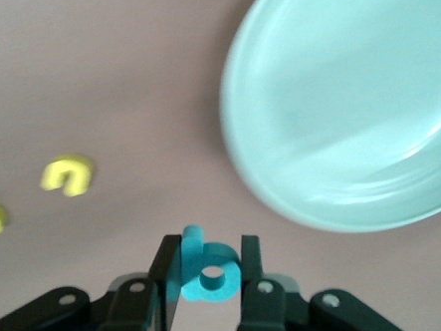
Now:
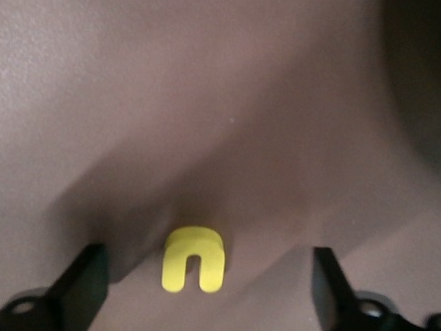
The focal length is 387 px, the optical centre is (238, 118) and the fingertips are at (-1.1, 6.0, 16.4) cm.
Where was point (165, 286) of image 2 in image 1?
[42, 186]
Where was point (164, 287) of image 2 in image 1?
[41, 187]
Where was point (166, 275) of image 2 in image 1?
[46, 179]
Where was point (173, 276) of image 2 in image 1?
[50, 181]
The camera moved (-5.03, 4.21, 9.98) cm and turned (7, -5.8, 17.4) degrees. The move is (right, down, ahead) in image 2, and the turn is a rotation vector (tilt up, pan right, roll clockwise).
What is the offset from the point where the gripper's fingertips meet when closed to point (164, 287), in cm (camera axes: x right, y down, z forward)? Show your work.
Match in image 1: (41, 187)
Lens distortion: small
Without the rotation = (41, 187) rotated by (-7, 5.8, -17.4) degrees = (117, 283)
Disparity in x = 117 - 164 = -47 px
Pixels from centre = 117 - 238 = -121 px
Depth = (focal length × move right - pixels from centre × move ahead) / disparity = (387 × (-5.03) - (-121) × 9.98) / (-47) = (-1946.61 - (-1207.58)) / (-47) = -739.03 / (-47) = 15.7 cm
Right of the camera = (x - centre x) × depth / focal length = (164 - 238) × 15.7 / 387 = -3.0 cm
Down from the camera = (y - centre y) × depth / focal length = (287 - 118) × 15.7 / 387 = 6.9 cm
From the fingertips = (right, down, depth) - fingertips = (-3.0, 6.9, 15.7) - (-1.1, 6.0, 16.4) = (-1.9, 0.9, -0.7) cm
Between the fingers? yes
